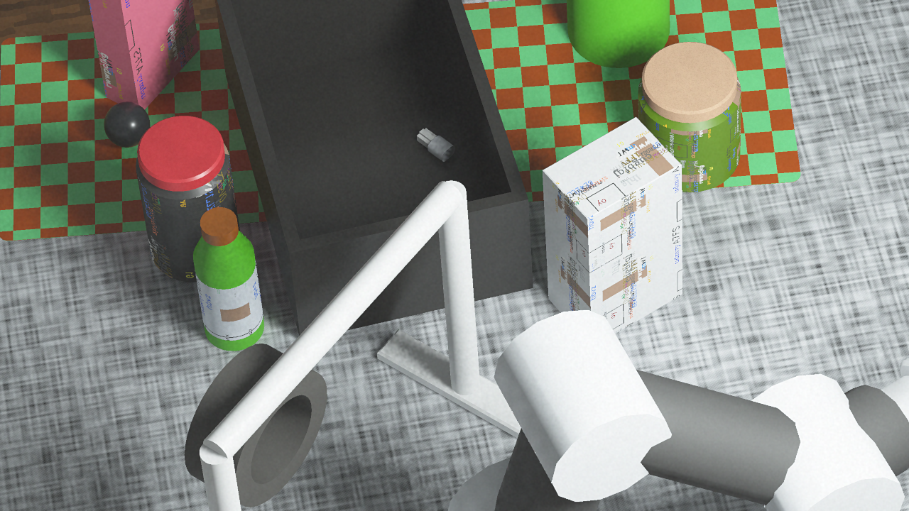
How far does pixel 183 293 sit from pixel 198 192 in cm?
12.3

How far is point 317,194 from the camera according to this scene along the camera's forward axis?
3472 millimetres

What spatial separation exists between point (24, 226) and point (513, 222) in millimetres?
439

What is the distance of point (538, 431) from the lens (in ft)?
9.715

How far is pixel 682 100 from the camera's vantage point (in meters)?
3.380

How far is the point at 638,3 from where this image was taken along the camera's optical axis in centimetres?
348.3

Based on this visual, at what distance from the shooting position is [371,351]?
11.062 feet

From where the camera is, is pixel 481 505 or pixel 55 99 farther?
pixel 55 99

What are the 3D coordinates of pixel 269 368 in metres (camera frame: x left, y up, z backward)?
(0.138, -0.085, -3.032)

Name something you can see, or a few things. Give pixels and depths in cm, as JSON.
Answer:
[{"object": "box", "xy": [614, 226], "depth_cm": 325.8}, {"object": "ball", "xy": [126, 123], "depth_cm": 348.7}]

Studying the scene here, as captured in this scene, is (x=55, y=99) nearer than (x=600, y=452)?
No

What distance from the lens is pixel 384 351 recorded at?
3.356 metres

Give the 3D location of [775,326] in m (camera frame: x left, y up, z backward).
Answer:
(-0.266, -0.059, -3.368)

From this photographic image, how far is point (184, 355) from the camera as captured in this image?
3.378 meters

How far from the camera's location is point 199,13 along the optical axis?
4.660m

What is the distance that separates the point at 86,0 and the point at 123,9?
126.1 centimetres

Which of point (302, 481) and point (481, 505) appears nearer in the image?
point (481, 505)

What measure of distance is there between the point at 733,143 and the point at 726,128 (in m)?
0.029
